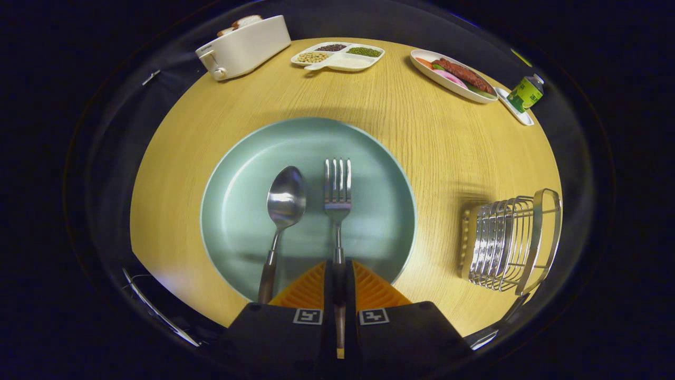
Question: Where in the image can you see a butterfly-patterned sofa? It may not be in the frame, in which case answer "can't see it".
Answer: can't see it

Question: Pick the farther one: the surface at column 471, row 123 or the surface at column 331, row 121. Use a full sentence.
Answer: Given the surface at column 471, row 123 and the surface at column 331, row 121, the farther one from the lens is the surface at column 471, row 123.

